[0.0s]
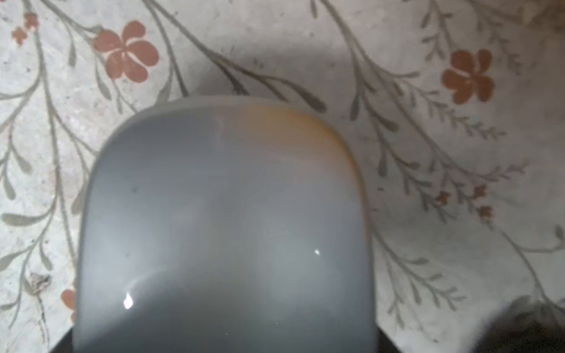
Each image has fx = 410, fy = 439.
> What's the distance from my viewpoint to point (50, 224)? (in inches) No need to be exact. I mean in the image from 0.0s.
Approx. 5 in.
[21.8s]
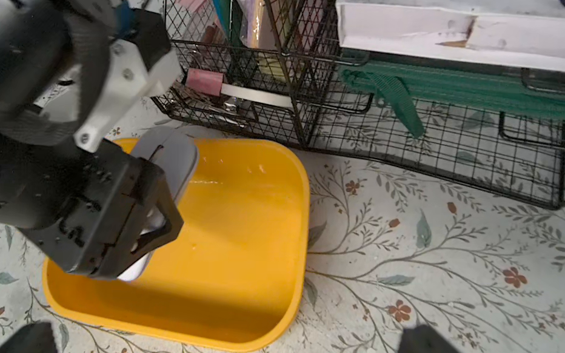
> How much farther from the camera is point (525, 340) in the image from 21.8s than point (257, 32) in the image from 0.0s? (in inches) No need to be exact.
10 in.
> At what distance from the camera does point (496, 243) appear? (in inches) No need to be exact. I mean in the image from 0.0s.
Approx. 5 in.
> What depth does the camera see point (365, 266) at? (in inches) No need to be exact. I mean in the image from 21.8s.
Approx. 15 in.
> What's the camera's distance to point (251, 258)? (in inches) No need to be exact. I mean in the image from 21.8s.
Approx. 16 in.
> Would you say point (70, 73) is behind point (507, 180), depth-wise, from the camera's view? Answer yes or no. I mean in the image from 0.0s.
No.
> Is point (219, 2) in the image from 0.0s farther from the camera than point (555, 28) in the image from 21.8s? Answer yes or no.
No.
